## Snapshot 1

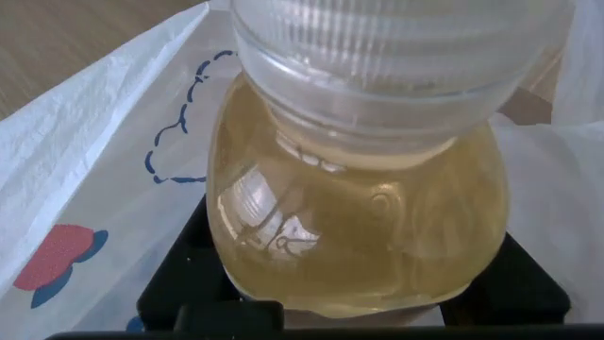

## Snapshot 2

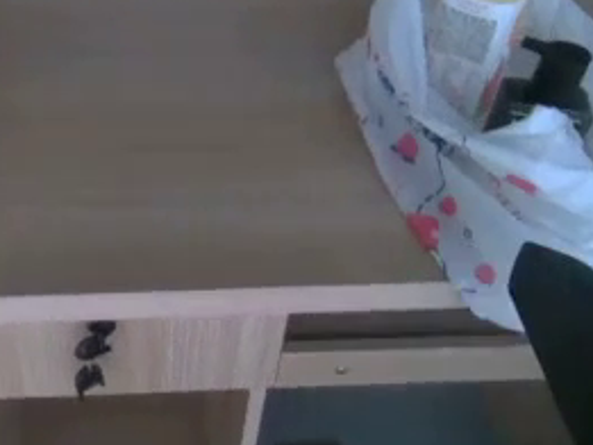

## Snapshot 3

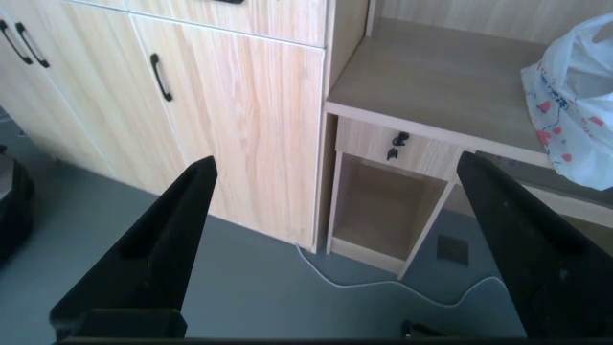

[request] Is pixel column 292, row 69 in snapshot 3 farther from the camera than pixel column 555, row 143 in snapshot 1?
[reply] yep
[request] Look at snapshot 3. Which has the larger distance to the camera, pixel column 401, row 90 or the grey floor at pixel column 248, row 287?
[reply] the grey floor at pixel column 248, row 287
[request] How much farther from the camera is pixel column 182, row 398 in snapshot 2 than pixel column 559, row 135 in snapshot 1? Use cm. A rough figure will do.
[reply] 82 centimeters
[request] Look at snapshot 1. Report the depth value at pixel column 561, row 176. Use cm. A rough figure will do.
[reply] 17 centimeters
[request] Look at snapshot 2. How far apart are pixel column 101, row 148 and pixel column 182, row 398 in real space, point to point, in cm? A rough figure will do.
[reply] 52 centimeters
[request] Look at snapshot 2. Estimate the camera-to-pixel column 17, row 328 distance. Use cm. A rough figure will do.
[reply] 49 centimeters
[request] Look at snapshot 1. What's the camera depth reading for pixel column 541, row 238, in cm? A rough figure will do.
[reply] 15 centimeters
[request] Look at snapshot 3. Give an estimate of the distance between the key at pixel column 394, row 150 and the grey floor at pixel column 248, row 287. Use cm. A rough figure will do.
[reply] 65 centimeters
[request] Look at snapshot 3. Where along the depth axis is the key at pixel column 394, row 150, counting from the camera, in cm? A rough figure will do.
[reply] 62 centimeters
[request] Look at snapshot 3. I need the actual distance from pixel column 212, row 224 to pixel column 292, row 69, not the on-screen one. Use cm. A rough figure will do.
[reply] 73 centimeters
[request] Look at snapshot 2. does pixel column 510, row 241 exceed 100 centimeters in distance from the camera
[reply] nope
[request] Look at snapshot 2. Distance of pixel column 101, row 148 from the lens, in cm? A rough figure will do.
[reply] 57 centimeters
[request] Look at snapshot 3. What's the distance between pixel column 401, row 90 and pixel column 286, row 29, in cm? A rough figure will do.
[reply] 26 centimeters
